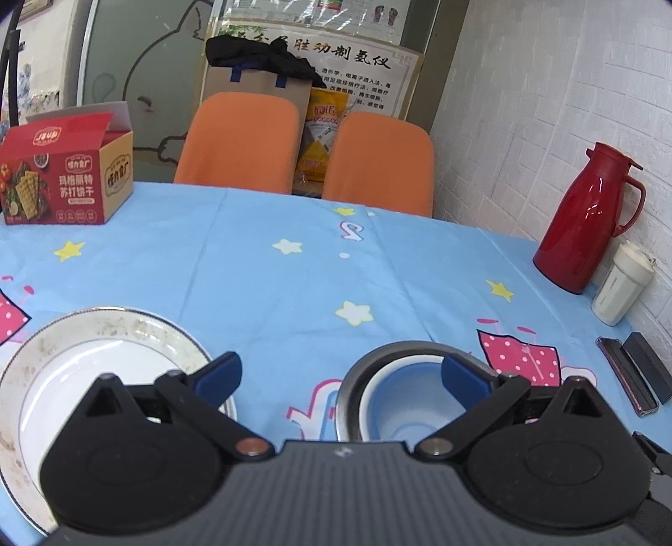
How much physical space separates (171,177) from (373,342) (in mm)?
1486

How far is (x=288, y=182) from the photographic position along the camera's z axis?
86.1 centimetres

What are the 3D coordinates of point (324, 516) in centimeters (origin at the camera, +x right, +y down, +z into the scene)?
(-0.4, 3.9, 4.1)

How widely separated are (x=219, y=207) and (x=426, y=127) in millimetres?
1215

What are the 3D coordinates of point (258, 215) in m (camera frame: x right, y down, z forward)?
(-0.130, -0.094, 0.443)

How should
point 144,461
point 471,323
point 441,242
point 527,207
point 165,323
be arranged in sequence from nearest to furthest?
point 144,461
point 165,323
point 471,323
point 441,242
point 527,207

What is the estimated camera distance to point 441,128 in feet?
4.01

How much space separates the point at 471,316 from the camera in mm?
356

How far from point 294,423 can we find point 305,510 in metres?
0.17

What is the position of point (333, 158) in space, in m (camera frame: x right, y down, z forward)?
(-0.042, -0.370, 0.907)

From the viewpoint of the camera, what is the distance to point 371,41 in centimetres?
105.2

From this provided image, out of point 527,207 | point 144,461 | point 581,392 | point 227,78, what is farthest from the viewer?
point 227,78

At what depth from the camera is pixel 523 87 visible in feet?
2.34

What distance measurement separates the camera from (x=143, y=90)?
1.03m

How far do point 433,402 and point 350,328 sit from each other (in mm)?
107

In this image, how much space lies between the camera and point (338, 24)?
100.1cm

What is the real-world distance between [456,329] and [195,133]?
0.89 m

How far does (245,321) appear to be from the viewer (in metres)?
0.27

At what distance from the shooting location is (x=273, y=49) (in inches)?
37.64

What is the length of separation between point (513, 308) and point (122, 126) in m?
0.64

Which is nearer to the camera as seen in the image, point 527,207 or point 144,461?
point 144,461

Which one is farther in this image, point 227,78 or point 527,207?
point 227,78

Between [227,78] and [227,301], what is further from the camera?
[227,78]
